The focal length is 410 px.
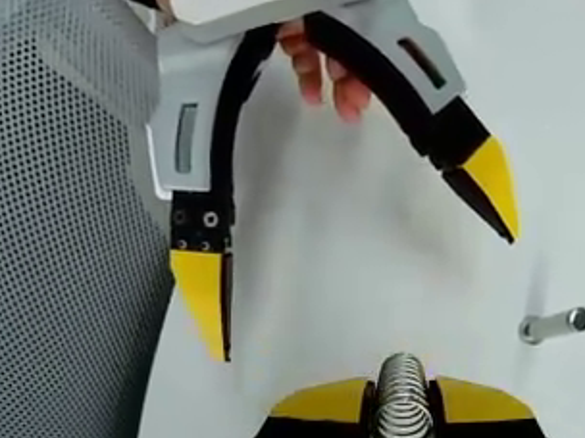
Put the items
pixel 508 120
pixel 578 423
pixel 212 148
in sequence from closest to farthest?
pixel 212 148 → pixel 578 423 → pixel 508 120

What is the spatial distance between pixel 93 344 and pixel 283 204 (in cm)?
15.1

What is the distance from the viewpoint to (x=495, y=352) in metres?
0.20

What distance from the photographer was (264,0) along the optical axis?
0.389 feet

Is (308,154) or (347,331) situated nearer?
(347,331)

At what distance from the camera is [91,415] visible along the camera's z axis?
22.0cm

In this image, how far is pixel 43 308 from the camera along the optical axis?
19.5 centimetres

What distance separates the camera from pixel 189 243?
14.8 centimetres

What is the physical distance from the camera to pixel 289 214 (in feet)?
0.81

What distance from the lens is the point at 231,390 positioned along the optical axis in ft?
0.70

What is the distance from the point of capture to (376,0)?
0.15m

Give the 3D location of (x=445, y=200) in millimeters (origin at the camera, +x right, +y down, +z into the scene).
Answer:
(91, -11, 232)

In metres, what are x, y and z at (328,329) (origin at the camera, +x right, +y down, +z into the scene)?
(0.018, 0.060, 0.217)

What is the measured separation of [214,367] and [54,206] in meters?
0.13

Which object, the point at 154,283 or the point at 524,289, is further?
the point at 154,283

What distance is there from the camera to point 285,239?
0.789ft

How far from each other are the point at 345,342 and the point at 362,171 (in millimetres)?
104

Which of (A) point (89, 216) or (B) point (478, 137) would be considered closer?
(B) point (478, 137)

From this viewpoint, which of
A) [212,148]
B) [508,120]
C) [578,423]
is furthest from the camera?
[508,120]

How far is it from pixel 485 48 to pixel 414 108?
0.17m

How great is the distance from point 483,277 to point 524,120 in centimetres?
12.1

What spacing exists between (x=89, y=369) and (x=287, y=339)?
131 millimetres

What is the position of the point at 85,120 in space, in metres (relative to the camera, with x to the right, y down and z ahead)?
(-0.120, -0.053, 0.206)
